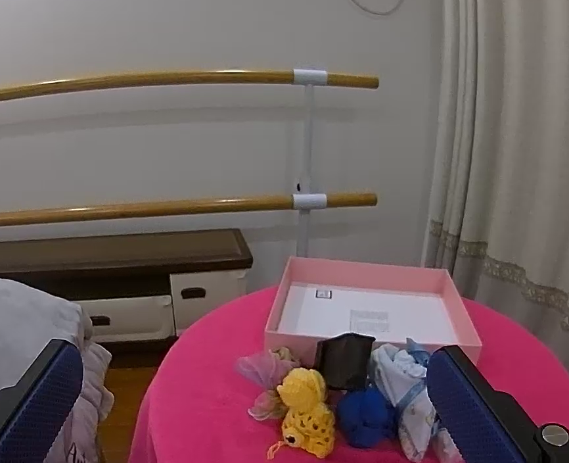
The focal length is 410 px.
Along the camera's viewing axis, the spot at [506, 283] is 1.50 metres out.
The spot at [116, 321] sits 1.49 metres from the camera.
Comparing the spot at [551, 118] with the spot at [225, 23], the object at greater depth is the spot at [225, 23].
